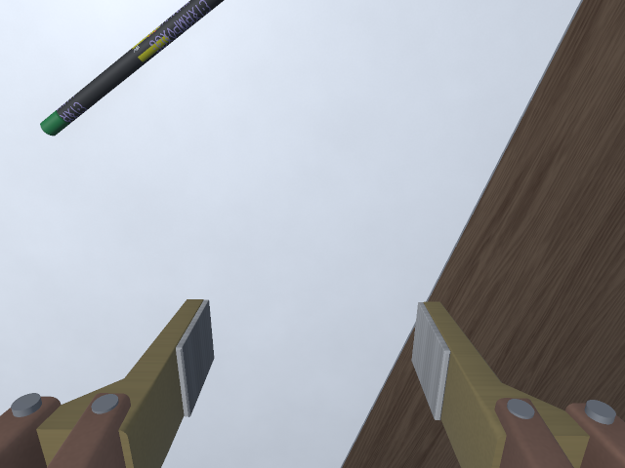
Question: More than 40 centimetres between the camera and the spot at pixel <116, 331>?
Answer: No.

Question: distance camera the spot at pixel <12, 3>
Give it in centimeters.
Answer: 19.8

Question: Out of the spot at pixel <81, 309> and the pen seen at <128, 64>, which one is the farther away?
Answer: spot at pixel <81, 309>

